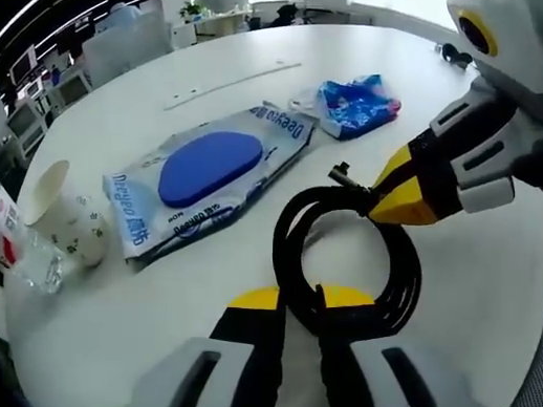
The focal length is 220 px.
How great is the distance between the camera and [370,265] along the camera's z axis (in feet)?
0.471

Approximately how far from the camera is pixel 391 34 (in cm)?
85.8

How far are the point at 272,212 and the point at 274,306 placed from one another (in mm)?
99

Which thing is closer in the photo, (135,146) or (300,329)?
(300,329)

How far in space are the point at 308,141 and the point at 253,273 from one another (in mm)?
136

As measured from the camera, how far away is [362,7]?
63.86 inches

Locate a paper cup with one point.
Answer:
(63, 219)

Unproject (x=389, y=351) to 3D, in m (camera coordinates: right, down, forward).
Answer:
(0.036, 0.048, 0.051)

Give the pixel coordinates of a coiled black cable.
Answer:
(346, 259)

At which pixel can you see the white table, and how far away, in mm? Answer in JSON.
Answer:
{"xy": [199, 280], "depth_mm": 148}

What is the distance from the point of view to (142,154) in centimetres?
24.7

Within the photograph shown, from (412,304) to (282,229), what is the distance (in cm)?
10.7

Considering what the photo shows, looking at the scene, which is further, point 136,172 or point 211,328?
point 136,172

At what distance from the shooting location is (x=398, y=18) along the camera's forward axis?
1.393 meters

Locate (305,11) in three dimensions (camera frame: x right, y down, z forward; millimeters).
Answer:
(349, -2355, 1943)

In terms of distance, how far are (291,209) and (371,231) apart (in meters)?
0.066

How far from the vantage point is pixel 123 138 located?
28.1 cm

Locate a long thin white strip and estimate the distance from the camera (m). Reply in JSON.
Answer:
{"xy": [233, 84], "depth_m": 0.354}

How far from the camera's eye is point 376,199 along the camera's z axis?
0.484ft

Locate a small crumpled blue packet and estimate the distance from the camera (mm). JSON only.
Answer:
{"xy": [356, 107], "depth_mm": 250}

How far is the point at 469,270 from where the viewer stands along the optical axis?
0.124 meters

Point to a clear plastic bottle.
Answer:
(16, 254)

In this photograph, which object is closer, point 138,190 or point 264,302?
point 264,302
